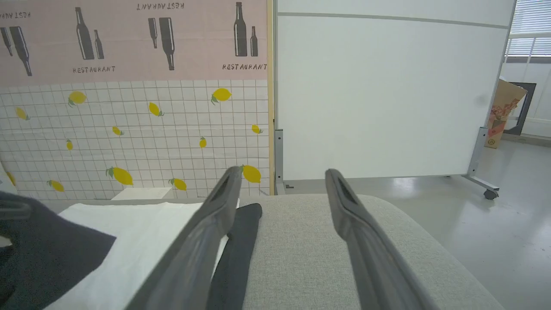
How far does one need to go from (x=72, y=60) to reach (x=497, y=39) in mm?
1986

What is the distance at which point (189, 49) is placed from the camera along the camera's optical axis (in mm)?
813

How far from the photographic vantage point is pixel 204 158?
0.961m

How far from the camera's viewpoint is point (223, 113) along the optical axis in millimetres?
896

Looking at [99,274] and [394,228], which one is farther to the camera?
[394,228]

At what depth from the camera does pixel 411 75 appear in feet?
3.512

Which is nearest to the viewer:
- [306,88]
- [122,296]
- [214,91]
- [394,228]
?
[122,296]

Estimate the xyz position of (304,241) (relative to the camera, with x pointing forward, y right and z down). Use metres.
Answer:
(0.320, 0.046, 0.131)

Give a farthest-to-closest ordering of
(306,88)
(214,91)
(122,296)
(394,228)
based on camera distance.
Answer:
(306,88) > (214,91) > (394,228) > (122,296)

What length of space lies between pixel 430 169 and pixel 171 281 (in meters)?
1.539

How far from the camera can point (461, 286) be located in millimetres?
274

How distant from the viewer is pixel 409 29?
3.273ft

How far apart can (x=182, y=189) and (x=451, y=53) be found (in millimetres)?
1507

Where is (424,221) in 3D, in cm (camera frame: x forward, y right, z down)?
(103.4, 74.7, 33.3)

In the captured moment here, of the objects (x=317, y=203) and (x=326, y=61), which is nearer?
(x=317, y=203)

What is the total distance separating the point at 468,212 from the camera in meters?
1.082

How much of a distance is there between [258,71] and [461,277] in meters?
0.827

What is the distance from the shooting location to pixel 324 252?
29.4 centimetres

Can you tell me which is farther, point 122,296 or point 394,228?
point 394,228

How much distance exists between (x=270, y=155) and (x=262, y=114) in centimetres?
18.8

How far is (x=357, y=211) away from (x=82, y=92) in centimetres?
116.0

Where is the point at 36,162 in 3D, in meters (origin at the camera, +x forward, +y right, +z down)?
(0.938, -1.116, 0.037)

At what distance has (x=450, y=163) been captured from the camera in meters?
1.249
